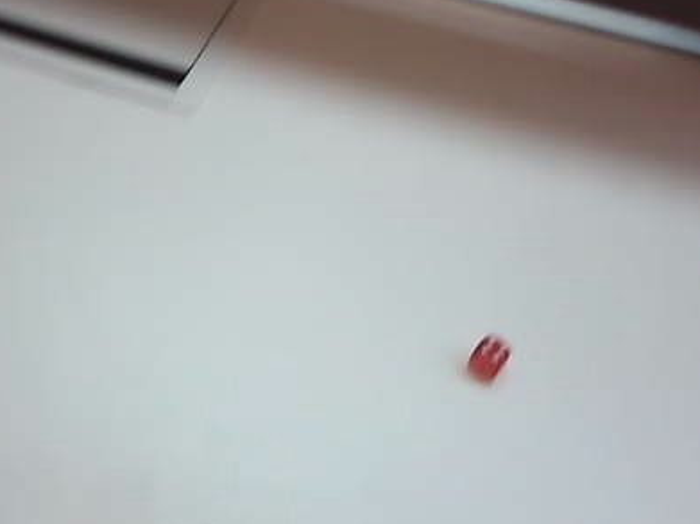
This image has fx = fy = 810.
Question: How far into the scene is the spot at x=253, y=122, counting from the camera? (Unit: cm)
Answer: I'd estimate 40 centimetres.

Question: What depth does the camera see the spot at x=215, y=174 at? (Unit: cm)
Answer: Depth: 38 centimetres.

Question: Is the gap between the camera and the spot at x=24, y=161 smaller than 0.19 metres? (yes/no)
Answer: No.

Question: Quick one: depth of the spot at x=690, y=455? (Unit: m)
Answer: It's 0.32 metres away.

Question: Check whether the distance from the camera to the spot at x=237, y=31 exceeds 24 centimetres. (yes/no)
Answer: Yes.

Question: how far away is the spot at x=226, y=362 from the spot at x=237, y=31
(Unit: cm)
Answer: I get 21 centimetres.

